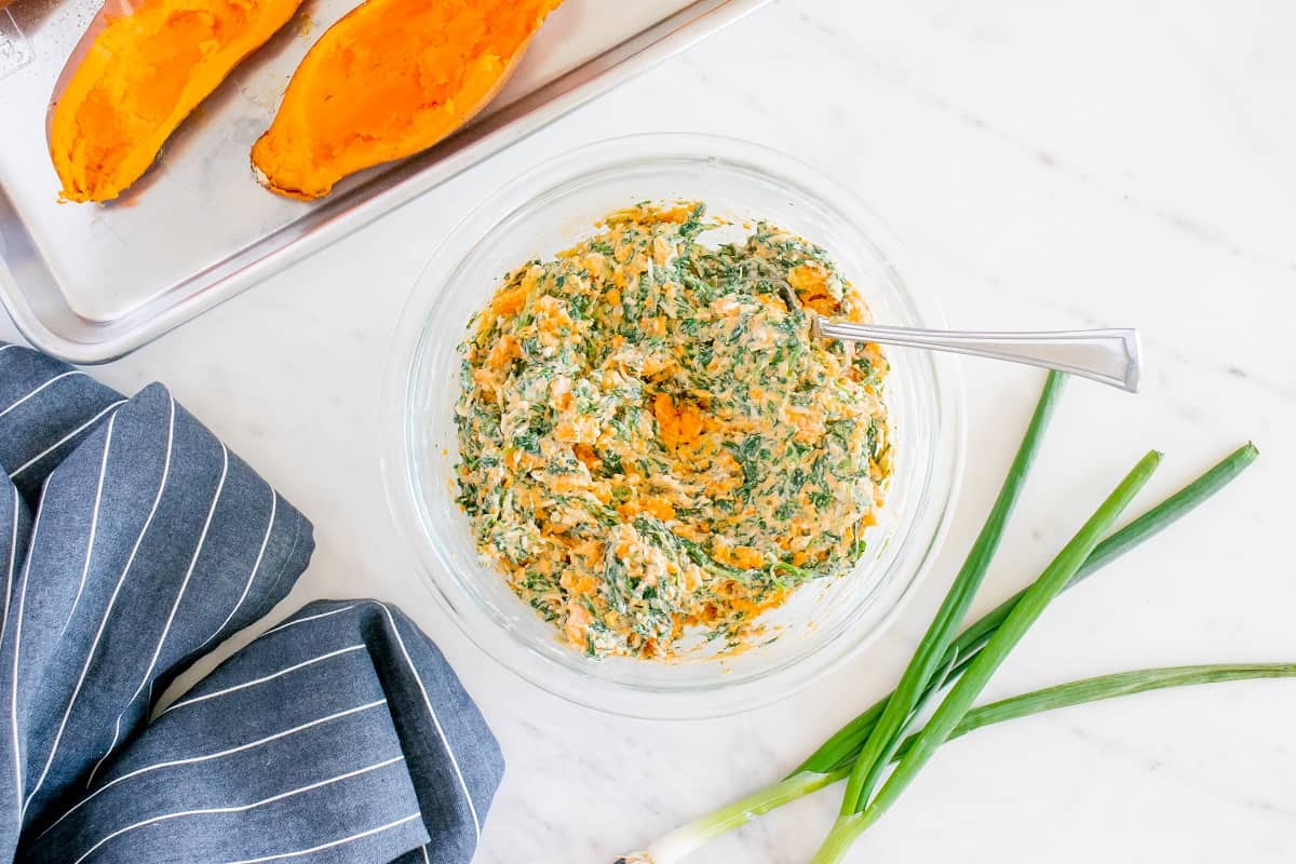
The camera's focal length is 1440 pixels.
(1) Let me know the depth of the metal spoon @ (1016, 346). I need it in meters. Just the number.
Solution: 0.502
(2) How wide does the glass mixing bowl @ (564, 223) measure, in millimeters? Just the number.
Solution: 228
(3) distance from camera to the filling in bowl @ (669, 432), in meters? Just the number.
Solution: 0.536
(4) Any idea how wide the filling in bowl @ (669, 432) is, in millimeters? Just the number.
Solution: 166
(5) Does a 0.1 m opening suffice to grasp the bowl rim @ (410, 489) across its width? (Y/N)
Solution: N.
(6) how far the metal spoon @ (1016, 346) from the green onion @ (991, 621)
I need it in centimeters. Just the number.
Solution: 13.6
